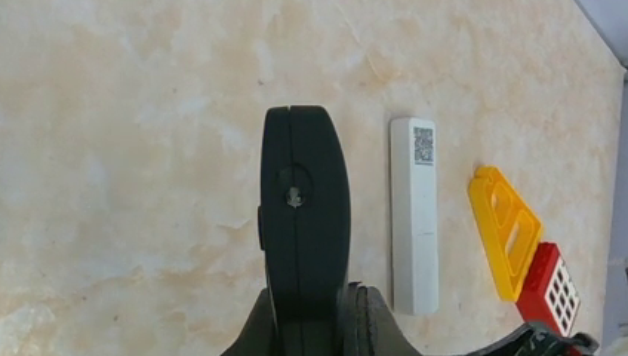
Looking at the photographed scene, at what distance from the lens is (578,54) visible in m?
0.790

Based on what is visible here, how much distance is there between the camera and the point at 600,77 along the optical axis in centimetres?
84.2

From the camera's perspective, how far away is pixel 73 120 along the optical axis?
12.12 inches

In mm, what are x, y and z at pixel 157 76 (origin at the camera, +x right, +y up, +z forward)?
(-82, 53, 344)

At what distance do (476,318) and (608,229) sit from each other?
367 mm

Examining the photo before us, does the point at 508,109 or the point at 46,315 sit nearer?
the point at 46,315

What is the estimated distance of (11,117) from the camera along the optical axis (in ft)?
0.942

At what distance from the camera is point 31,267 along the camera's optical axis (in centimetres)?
29.0

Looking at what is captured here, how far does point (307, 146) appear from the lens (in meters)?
0.100

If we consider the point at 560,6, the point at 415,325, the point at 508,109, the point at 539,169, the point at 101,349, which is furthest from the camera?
the point at 560,6

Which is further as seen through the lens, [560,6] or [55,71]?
[560,6]

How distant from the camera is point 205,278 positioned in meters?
0.360

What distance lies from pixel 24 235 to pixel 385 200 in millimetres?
271

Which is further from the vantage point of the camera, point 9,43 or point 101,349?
point 101,349

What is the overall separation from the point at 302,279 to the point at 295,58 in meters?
0.334

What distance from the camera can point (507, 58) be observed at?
0.643m

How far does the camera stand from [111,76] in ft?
1.064

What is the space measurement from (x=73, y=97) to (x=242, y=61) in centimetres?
11.1

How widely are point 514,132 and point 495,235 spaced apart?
122 mm

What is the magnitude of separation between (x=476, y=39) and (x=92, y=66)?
0.390m

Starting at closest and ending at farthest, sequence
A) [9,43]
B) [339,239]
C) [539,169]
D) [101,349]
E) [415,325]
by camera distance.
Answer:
1. [339,239]
2. [9,43]
3. [101,349]
4. [415,325]
5. [539,169]

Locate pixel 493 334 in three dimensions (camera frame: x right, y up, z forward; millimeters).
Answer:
(174, -151, 605)

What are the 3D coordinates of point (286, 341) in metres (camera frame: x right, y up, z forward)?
(-0.004, -0.027, 0.104)
